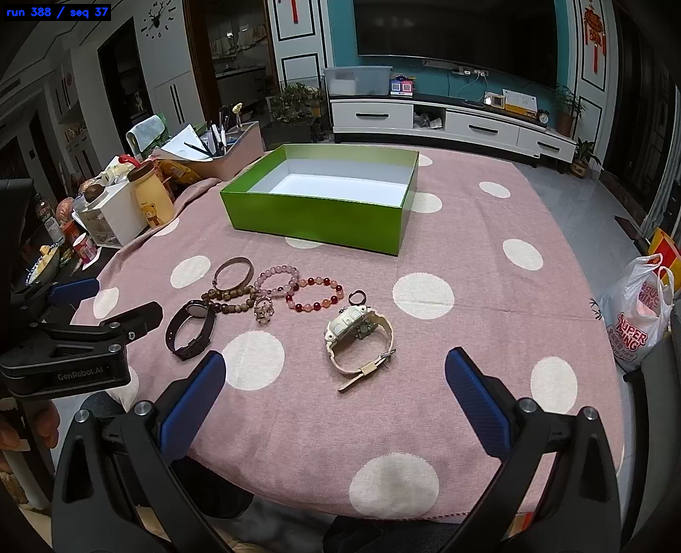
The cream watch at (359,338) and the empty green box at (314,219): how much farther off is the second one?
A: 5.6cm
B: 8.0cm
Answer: B
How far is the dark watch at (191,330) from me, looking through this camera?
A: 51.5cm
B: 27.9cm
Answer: B
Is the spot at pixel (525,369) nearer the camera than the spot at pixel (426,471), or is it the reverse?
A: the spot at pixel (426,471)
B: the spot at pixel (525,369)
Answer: A
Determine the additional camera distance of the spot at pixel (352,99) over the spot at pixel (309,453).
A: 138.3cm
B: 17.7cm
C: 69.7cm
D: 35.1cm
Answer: A
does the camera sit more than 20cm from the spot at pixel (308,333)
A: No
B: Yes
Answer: B
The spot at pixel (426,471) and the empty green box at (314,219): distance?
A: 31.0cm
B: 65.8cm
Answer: A
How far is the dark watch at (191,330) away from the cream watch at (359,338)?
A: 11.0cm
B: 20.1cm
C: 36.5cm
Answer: B
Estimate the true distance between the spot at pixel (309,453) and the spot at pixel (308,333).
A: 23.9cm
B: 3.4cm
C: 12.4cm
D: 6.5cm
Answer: C
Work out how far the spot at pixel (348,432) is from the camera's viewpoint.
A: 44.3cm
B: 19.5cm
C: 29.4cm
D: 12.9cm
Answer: B
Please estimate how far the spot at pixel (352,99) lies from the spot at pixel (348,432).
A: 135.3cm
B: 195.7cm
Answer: B
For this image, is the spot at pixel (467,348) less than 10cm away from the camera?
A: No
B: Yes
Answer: A
